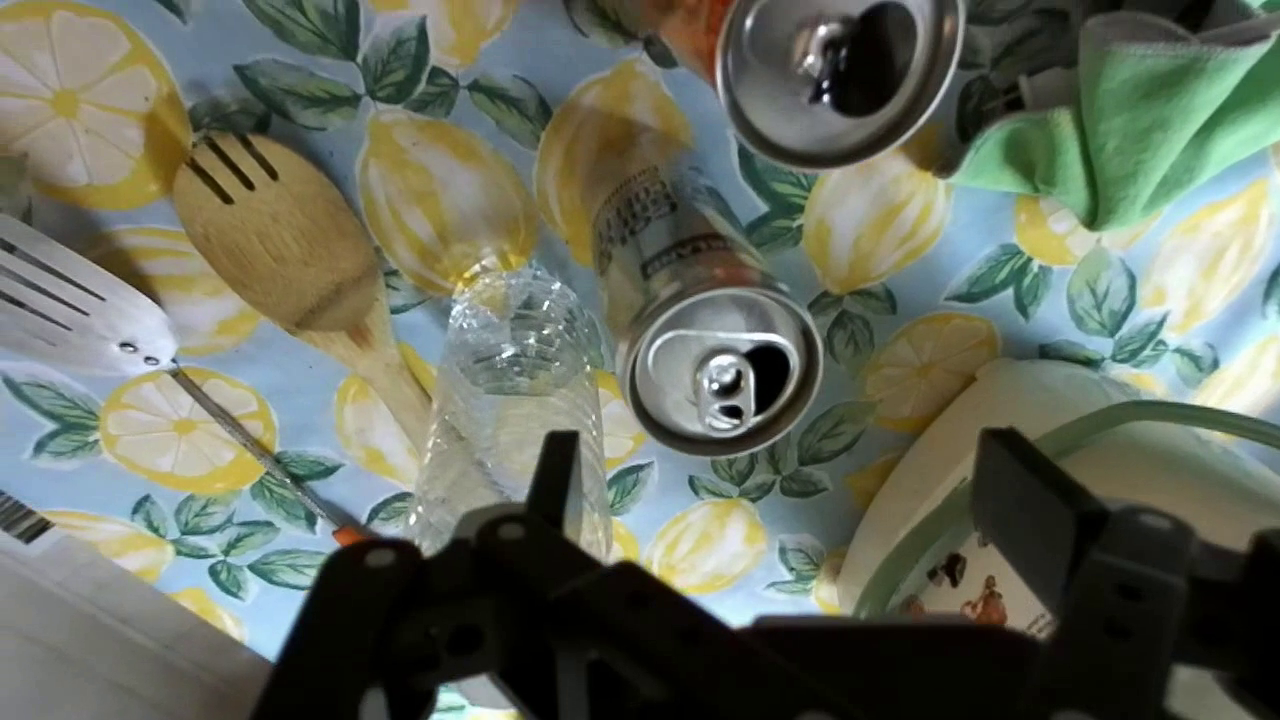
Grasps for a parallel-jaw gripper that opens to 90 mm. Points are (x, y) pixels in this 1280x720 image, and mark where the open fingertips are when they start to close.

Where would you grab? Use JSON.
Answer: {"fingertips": [[586, 377], [825, 276]]}

